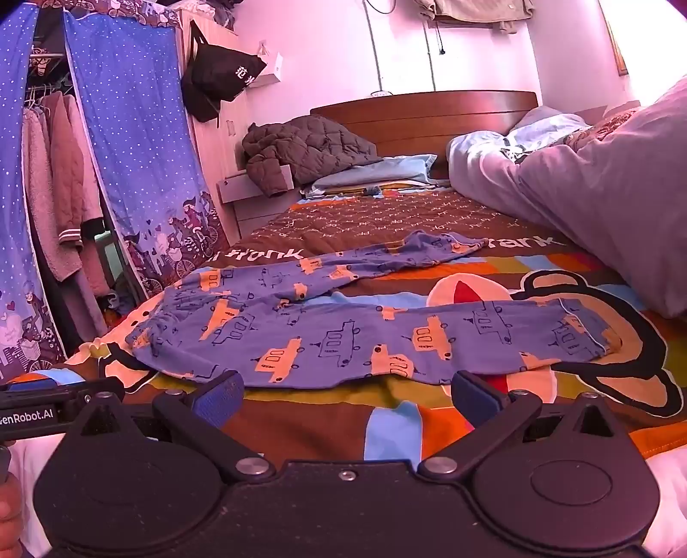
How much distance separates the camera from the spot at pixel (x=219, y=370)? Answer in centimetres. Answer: Approximately 33.4 cm.
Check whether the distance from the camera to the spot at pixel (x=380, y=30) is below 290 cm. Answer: Yep.
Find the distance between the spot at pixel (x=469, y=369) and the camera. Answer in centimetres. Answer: Approximately 28.6 cm.
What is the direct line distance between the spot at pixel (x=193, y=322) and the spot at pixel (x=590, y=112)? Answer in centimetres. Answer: Approximately 181.8 cm.
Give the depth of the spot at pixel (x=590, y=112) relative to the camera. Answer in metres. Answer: Approximately 1.043 m.
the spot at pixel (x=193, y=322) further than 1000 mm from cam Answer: Nope.
